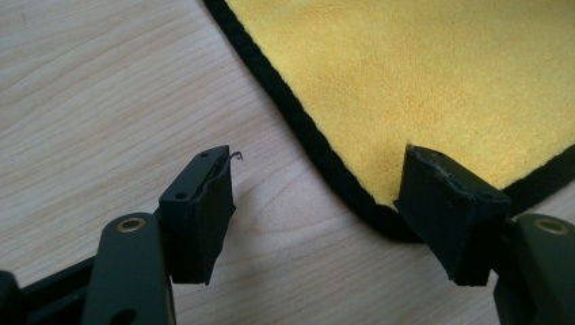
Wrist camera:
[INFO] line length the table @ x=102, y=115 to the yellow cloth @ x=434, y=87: 15.0 cm
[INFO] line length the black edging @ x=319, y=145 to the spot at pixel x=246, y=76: 5.0 cm
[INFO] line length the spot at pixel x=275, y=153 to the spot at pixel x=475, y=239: 7.5 cm
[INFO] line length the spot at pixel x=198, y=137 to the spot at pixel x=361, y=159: 6.8 cm
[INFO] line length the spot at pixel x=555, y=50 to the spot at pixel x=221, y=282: 17.5 cm
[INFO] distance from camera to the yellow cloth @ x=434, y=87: 12.9 cm
